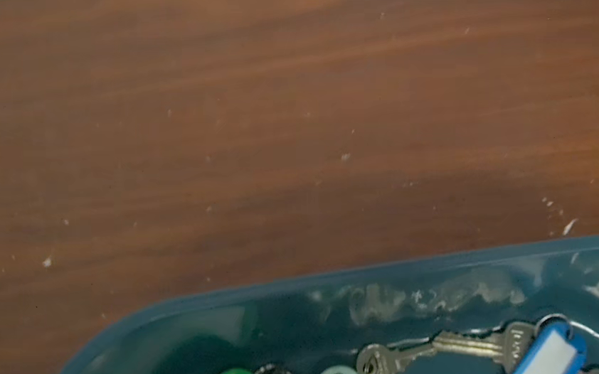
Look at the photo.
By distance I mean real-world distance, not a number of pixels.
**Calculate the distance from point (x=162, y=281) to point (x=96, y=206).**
I'd say 5.4 cm.

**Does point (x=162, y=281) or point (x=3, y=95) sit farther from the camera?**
I'd go with point (x=3, y=95).

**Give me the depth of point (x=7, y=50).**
31.7 cm.

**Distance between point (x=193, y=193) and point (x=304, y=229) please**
6.2 cm

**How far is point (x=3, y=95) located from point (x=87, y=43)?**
It comes to 5.1 cm.

